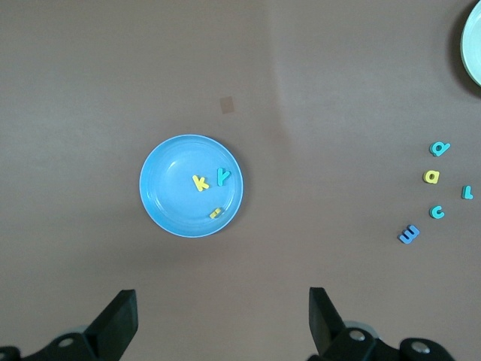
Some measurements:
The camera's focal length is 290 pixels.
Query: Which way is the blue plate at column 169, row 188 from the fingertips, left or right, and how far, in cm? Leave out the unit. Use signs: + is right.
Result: -13.4
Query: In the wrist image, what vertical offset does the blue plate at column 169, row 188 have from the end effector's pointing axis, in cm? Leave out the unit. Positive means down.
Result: -1.7
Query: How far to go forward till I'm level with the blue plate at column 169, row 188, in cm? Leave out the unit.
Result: 41.0
